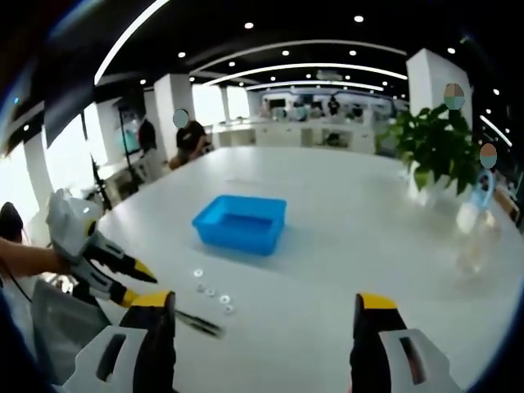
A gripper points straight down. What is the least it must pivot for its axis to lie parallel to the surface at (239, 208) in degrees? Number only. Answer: 9
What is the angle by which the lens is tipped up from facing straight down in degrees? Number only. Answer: 62
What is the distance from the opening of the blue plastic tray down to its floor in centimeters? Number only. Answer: 5
